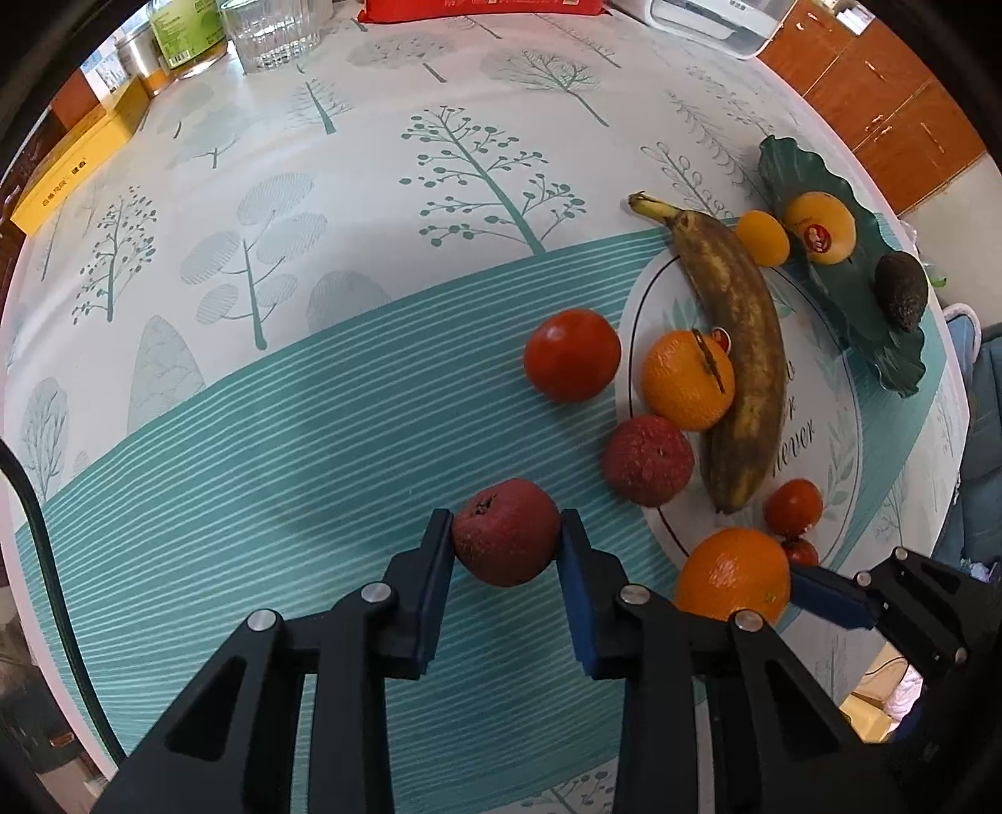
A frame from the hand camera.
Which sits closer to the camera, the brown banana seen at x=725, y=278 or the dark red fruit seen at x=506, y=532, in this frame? dark red fruit
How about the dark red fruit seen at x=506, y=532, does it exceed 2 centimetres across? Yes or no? Yes.
